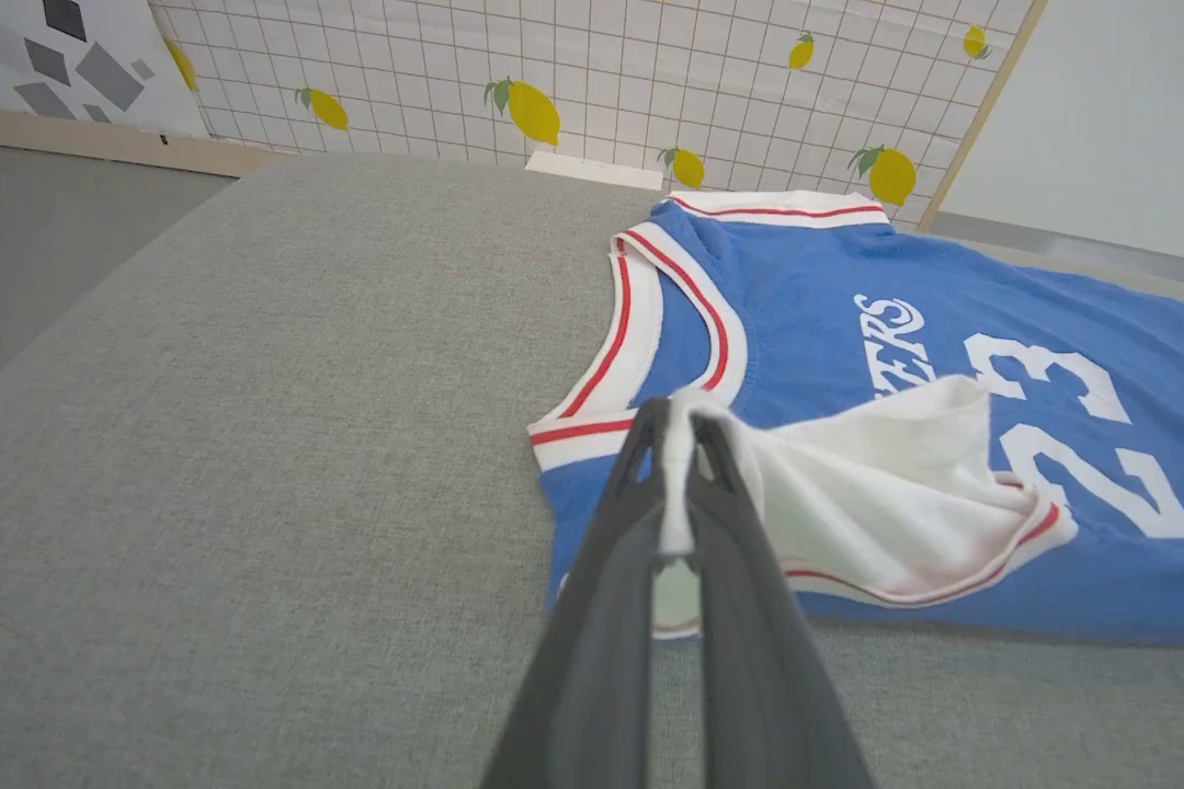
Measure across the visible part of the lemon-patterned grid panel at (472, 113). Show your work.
True size ≈ 129.1 cm
Endpoints: (201, 113), (975, 113)
Size in the image = 975 - 201 = 774 px
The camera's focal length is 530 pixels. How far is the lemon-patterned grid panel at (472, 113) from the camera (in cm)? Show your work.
Distance from the camera = focal length * true size / size in the image = 530 * 129.1 / 774 = 88.4 cm
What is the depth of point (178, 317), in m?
0.26
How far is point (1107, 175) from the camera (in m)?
1.03
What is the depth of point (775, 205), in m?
0.38
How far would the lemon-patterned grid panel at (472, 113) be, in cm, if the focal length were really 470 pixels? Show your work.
Distance from the camera = focal length * true size / size in the image = 470 * 129.1 / 774 = 78.4 cm
